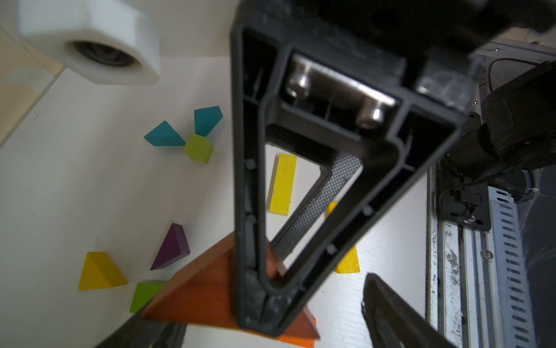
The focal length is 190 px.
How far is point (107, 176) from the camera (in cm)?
31.1
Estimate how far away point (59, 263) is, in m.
0.269
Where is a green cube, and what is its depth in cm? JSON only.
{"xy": [197, 148], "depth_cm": 30.1}
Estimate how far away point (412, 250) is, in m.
0.280
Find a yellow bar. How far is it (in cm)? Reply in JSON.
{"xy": [346, 268], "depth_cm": 25.9}
